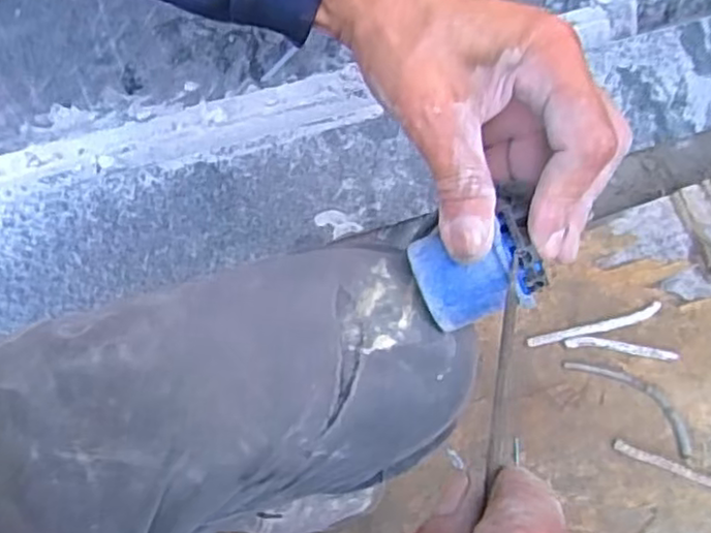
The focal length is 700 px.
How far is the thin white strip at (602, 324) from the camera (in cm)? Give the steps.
Edges: (528, 346), (660, 308)
Actual span ≈ 16.2 cm
Span in the image = √((660 − 528)² + (346 − 308)²) = 137 px
Depth = focal length × actual span ÷ span in the image = 700 × 16.2 ÷ 137 = 82.8 cm
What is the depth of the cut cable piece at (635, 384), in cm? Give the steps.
Edges: (563, 361), (691, 457)
Actual span ≈ 17.8 cm
Span in the image = √((691 − 563)² + (457 − 361)²) = 160 px
Depth = focal length × actual span ÷ span in the image = 700 × 17.8 ÷ 160 = 77.9 cm
